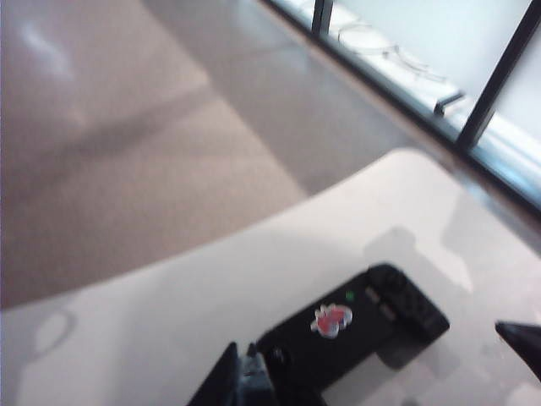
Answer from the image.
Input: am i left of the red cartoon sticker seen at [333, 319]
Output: yes
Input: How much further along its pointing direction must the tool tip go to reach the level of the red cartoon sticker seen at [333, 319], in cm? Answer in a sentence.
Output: Depth-wise, along the approach, the red cartoon sticker seen at [333, 319] lies in front of the fingers by 26.0 cm.
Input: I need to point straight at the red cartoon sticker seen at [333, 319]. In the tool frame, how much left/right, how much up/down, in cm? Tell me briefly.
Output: You'd move 7.1 cm right and 25.2 cm down.
